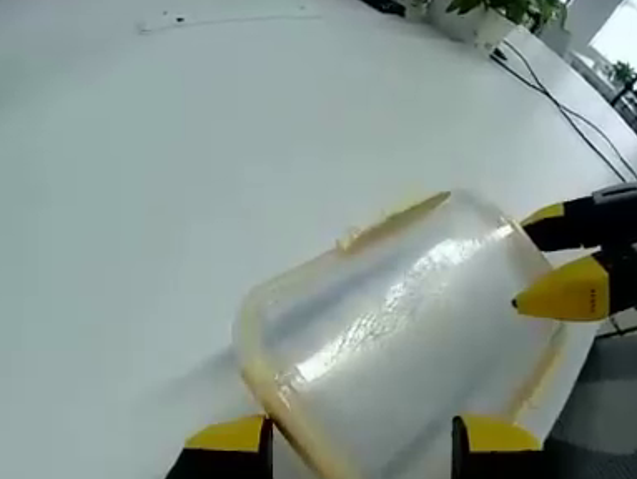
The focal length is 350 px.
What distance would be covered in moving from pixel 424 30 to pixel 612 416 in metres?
0.72

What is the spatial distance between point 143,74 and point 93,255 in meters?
0.20

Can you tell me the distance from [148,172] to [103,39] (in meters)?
0.25

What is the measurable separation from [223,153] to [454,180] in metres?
0.22

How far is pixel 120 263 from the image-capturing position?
0.19 m

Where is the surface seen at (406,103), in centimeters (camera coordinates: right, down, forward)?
(9.9, -16.0, 38.2)

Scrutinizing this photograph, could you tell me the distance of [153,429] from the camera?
0.14m

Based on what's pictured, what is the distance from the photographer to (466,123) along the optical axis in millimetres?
404

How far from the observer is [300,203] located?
9.84 inches

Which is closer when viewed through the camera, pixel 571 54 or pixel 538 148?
pixel 538 148

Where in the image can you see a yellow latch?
(393, 222)

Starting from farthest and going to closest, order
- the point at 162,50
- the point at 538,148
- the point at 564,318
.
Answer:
the point at 538,148, the point at 162,50, the point at 564,318

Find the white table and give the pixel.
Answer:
(72, 195)

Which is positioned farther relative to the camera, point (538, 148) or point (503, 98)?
point (503, 98)

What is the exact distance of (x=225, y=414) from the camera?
16.0 centimetres

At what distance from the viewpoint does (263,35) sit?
1.271 feet

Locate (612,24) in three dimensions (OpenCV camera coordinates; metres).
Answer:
(4.076, -3.285, 2.991)

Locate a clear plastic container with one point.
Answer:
(388, 345)

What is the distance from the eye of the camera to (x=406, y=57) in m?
0.47

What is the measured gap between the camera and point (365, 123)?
330 mm
